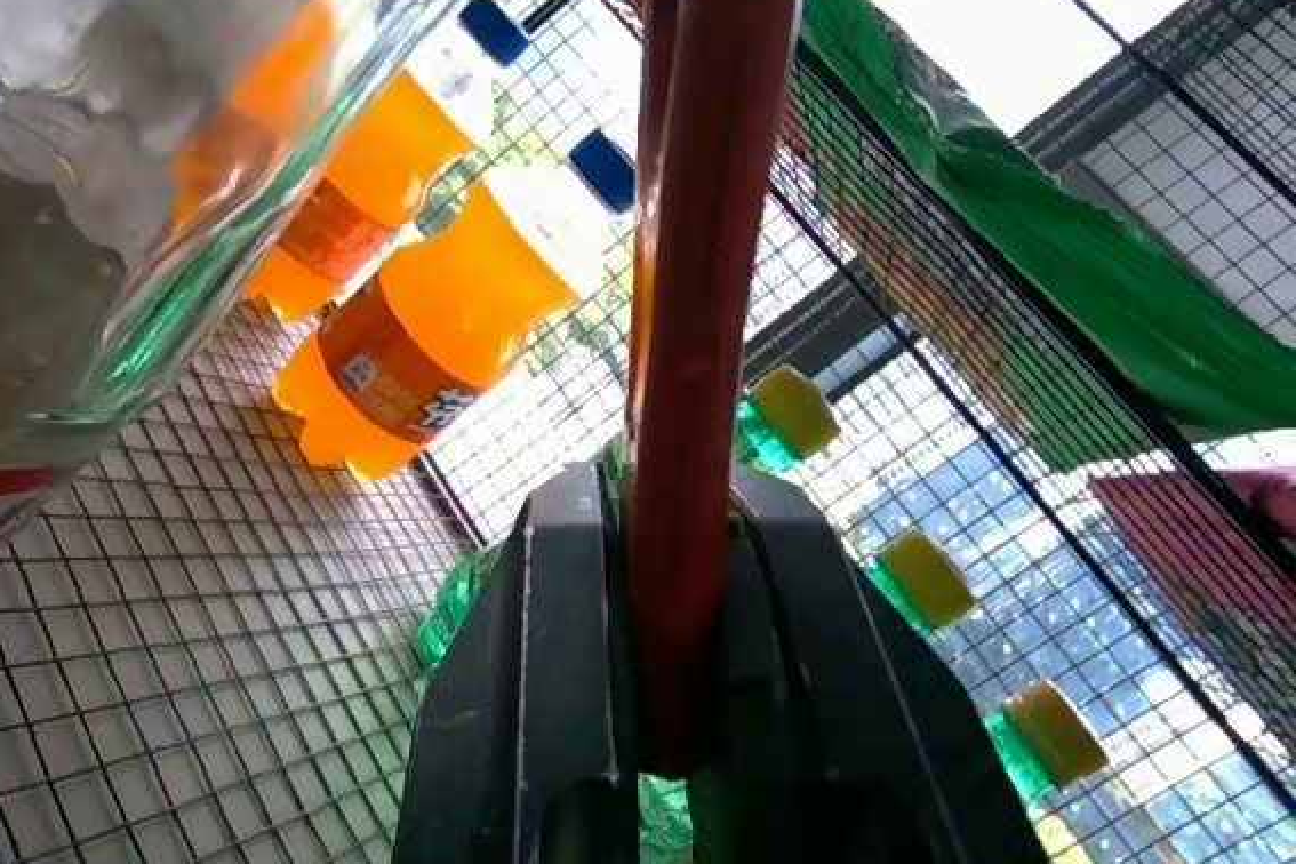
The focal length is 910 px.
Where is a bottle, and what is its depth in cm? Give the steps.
Location: (444, 316)
Edge pixels: (408, 248), (515, 358)
Size in the image = sqrt((515 - 408)^2 + (358 - 248)^2) = 153 px
Real size ≈ 5.6 cm
Distance = focal length * real size / size in the image = 910 * 5.6 / 153 = 33.3 cm
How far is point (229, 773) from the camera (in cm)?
21.2
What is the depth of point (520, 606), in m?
0.070
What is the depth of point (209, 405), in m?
0.312
